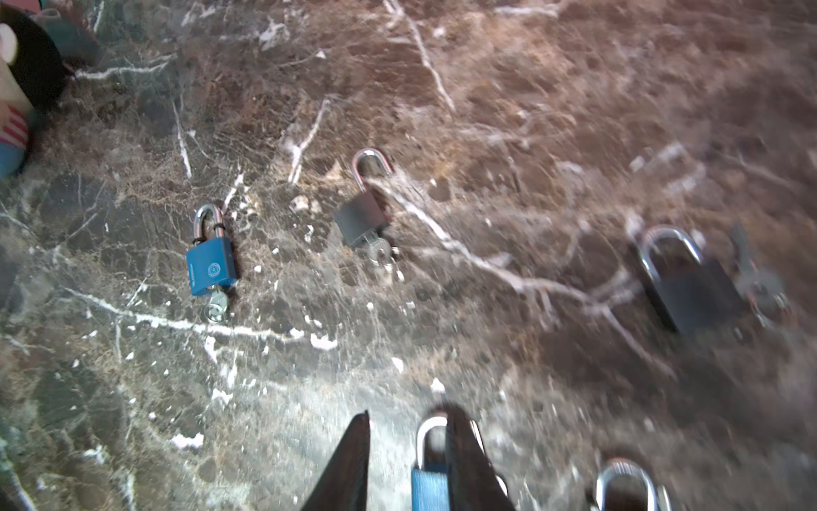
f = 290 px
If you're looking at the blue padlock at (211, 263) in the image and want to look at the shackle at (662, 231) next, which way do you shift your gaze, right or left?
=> Right.
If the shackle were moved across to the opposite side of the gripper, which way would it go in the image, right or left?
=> Left.
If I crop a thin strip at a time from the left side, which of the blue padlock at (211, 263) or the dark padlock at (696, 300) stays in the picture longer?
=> The dark padlock.
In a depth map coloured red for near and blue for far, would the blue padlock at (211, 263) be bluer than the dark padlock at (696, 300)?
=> Yes.
